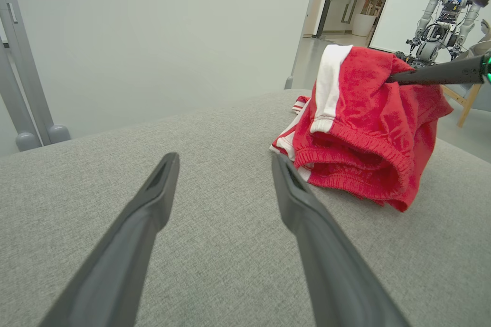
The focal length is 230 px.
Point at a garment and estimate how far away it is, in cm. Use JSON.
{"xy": [356, 141], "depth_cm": 21.4}
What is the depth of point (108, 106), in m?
0.621
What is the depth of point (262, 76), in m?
0.975
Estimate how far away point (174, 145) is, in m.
0.294
